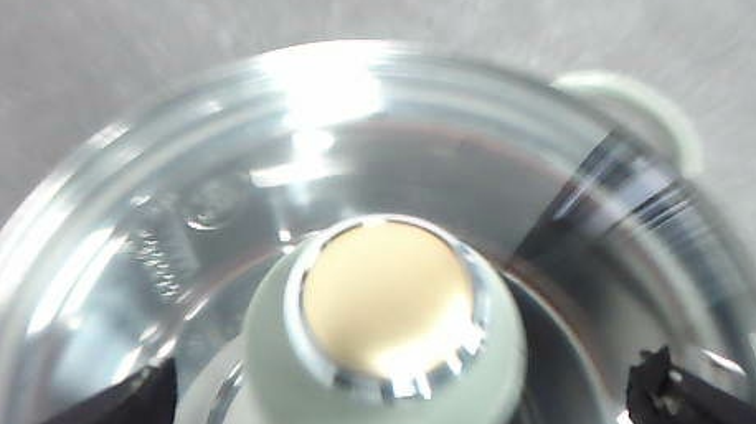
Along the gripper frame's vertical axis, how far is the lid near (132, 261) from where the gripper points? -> 2.9 cm down
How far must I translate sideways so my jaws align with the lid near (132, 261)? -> 9.4 cm left
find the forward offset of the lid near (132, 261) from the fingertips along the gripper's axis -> 12.2 cm
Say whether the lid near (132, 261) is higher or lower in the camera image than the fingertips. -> higher
